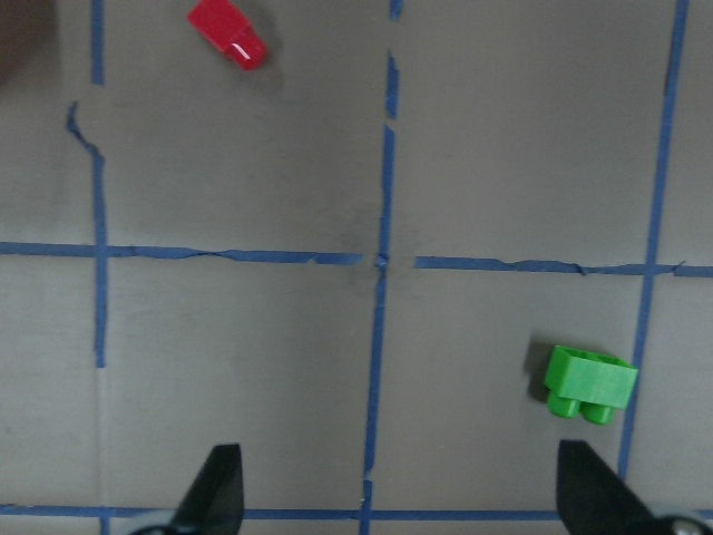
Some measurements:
Looking at the gripper, is the green block off to its left or its right?
(A) right (B) left
Answer:
A
How far does the TCP still need to travel forward to reach the level of the green block?
(A) 387 millimeters (B) 275 millimeters
Answer:
B
